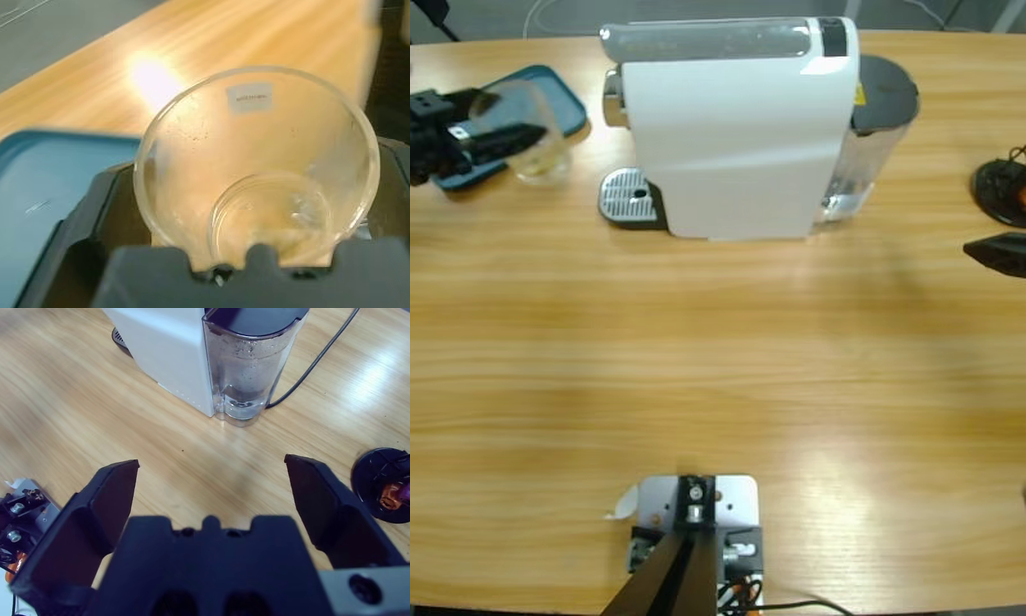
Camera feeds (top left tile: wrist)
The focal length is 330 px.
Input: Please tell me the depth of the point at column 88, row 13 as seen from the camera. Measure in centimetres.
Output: Approximately 206.5 centimetres.
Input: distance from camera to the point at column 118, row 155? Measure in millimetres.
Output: Depth: 311 millimetres.
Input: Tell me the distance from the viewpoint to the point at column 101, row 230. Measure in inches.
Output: 3.4 inches or so.
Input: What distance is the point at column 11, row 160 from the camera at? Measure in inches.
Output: Somewhere near 13.1 inches.
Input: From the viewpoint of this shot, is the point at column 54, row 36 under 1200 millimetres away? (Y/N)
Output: N
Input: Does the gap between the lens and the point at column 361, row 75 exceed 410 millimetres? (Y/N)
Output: N
